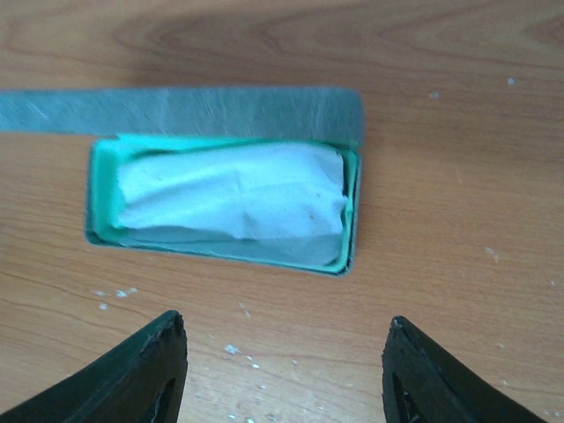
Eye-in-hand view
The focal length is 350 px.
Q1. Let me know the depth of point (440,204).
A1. 17.7 centimetres.

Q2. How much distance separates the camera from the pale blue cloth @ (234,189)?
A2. 19.5 centimetres.

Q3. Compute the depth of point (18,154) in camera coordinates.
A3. 24.1 centimetres.

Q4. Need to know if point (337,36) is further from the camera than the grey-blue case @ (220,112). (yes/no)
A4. Yes.

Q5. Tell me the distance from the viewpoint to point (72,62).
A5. 23.0 centimetres.

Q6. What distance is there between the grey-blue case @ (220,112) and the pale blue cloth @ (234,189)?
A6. 8.1 centimetres.

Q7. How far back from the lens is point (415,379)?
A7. 7.4 centimetres.

